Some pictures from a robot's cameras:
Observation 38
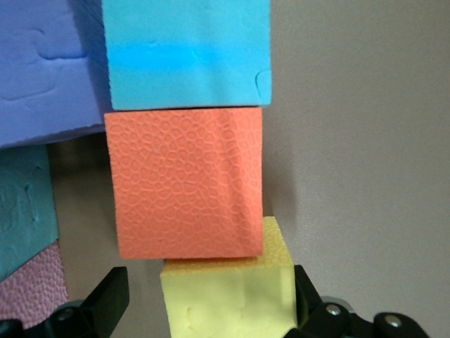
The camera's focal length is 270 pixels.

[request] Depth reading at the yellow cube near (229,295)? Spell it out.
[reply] Twelve centimetres.
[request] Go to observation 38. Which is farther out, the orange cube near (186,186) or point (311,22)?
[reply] Point (311,22).
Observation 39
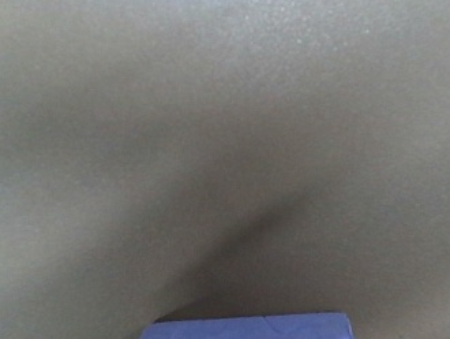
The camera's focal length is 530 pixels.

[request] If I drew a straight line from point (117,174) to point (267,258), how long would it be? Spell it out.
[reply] Five centimetres.
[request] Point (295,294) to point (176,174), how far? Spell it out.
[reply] Five centimetres.
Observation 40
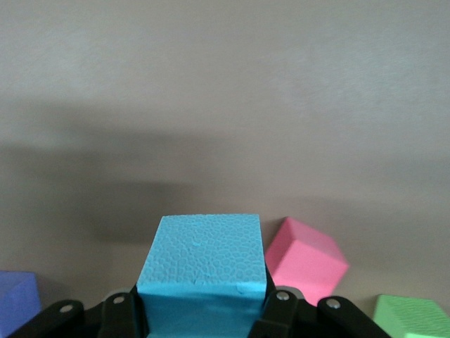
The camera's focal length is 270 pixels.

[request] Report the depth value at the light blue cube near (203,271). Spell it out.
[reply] Twelve centimetres.
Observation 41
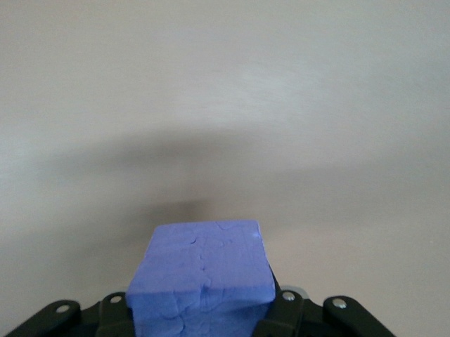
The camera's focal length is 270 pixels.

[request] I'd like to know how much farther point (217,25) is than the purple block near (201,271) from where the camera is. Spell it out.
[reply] Thirteen centimetres.
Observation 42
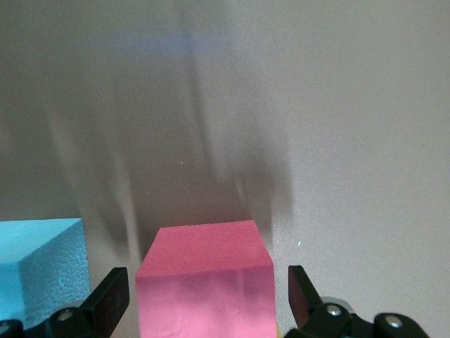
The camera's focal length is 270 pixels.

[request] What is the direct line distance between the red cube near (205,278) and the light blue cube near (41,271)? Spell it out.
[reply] Eight centimetres.
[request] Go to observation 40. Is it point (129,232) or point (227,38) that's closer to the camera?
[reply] Point (227,38).
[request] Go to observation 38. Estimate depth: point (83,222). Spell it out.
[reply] Seventeen centimetres.
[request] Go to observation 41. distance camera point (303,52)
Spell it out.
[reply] Twenty-five centimetres.
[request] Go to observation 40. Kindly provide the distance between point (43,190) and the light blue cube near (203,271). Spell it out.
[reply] Thirty centimetres.
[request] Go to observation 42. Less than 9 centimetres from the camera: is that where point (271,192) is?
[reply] Nope.
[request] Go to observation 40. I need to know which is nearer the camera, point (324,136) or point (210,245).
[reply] Point (210,245).
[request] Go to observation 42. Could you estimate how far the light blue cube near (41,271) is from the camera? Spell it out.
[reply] Thirteen centimetres.
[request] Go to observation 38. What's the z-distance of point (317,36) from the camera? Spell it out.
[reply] Fifteen centimetres.
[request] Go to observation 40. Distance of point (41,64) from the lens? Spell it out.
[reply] Thirty centimetres.
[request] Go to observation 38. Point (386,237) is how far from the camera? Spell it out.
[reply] Eighteen centimetres.
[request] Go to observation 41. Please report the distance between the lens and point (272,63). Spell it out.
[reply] Twenty-five centimetres.
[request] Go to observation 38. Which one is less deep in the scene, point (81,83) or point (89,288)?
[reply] Point (81,83).
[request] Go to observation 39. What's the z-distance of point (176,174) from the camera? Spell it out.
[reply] Fifteen centimetres.
